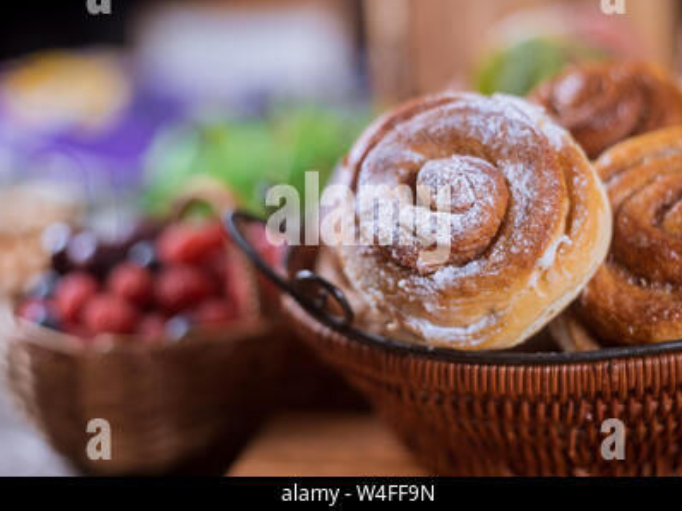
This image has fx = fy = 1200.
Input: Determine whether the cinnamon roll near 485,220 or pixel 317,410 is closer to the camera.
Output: cinnamon roll near 485,220
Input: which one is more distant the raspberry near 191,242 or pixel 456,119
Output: raspberry near 191,242
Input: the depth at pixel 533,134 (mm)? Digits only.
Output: 384
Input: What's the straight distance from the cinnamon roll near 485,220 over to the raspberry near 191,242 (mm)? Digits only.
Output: 188
